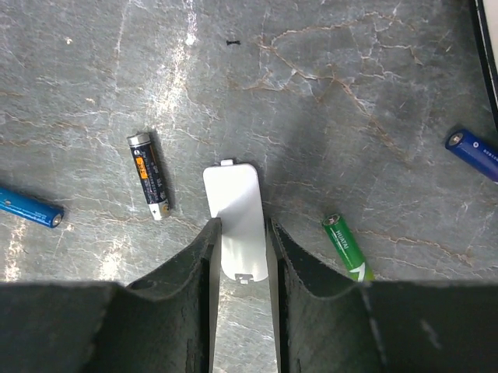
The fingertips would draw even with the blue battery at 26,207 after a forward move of 1.2 centimeters.
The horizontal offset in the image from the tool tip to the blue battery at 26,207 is 11.3 centimeters left.
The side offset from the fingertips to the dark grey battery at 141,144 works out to 4.6 centimeters left.
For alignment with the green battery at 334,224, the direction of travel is right.
